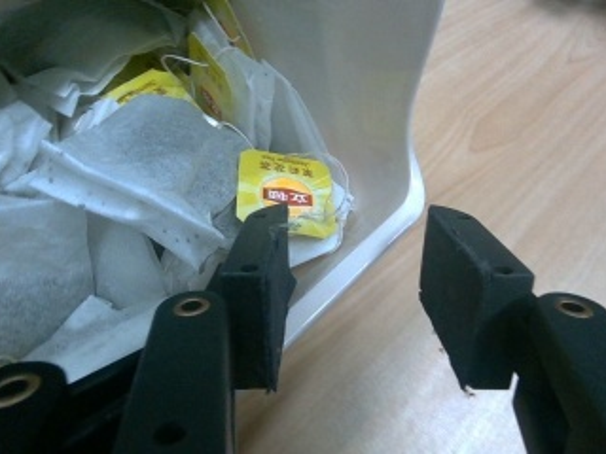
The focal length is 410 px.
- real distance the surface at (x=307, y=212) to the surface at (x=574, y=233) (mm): 157
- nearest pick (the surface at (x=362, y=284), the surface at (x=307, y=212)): surface at (x=307, y=212)
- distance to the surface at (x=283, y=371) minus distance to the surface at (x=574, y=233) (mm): -45
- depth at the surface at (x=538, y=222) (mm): 197
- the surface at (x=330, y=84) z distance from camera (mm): 123
